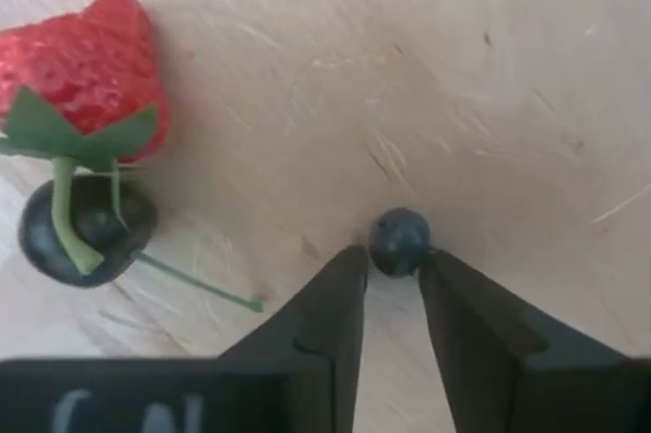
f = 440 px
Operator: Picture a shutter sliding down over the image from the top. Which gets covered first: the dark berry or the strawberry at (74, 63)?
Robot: The strawberry
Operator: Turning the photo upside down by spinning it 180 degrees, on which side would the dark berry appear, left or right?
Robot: Right
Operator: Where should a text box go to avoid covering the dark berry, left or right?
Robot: Right
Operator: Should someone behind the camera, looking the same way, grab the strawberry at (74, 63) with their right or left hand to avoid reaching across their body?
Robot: Left
